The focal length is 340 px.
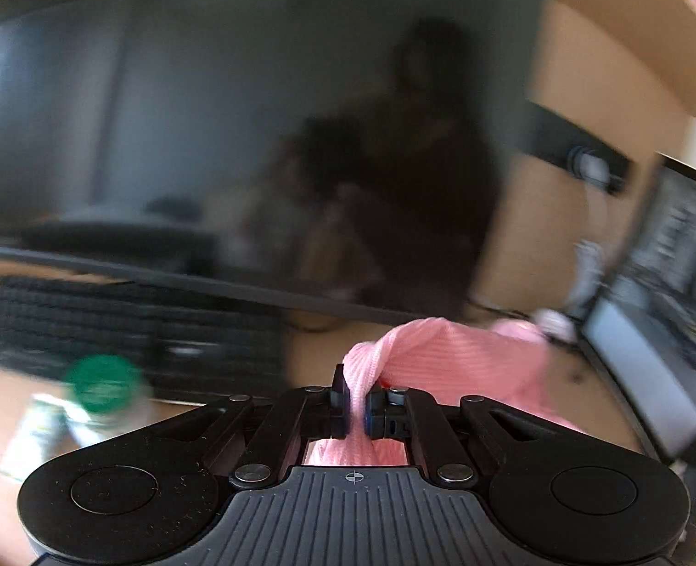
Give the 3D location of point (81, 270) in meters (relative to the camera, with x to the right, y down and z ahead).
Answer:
(-0.279, -0.015, 0.280)

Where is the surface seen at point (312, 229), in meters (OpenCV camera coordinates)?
(-0.031, -0.047, 0.301)

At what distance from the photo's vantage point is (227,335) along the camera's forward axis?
35.1cm

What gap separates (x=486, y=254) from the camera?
328 millimetres

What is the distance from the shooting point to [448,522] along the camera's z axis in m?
0.045

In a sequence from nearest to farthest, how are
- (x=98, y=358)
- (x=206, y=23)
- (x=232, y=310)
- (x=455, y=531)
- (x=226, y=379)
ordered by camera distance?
(x=455, y=531) → (x=206, y=23) → (x=98, y=358) → (x=226, y=379) → (x=232, y=310)

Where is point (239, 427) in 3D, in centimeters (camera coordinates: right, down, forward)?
(-2.8, 3.7, 8.0)

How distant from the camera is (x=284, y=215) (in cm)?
29.1

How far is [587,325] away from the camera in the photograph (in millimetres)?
539

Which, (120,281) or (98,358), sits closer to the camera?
(98,358)

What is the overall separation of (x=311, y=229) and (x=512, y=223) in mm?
376

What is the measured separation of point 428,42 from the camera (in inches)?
9.02

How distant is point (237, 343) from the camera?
349 mm

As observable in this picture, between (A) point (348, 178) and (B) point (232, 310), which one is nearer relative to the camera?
(A) point (348, 178)

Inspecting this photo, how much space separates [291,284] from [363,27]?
240 mm

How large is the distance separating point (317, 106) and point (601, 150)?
1.643 feet

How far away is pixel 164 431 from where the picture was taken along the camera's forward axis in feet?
0.232

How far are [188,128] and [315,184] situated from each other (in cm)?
12.1

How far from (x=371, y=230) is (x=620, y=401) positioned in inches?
20.07

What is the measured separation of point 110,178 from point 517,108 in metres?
0.377

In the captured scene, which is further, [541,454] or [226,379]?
[226,379]

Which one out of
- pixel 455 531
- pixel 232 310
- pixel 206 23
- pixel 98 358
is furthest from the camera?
pixel 232 310

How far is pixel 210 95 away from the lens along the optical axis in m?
0.232
